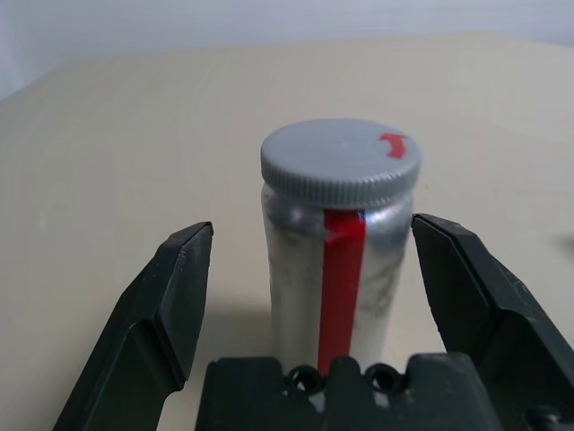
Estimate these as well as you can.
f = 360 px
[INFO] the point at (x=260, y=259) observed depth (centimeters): 24.8
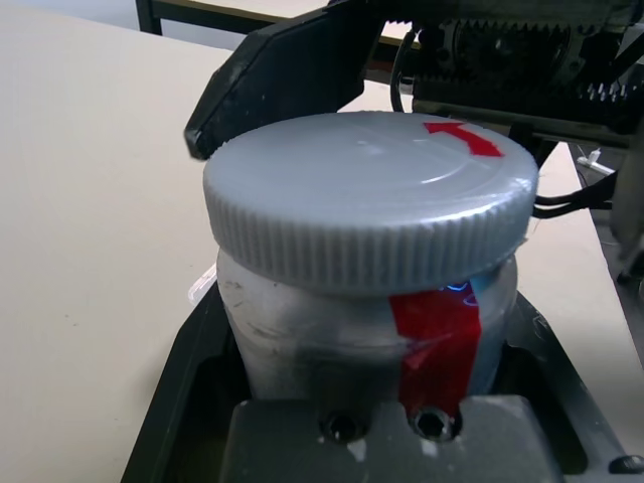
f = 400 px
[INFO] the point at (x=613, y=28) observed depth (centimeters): 10.4
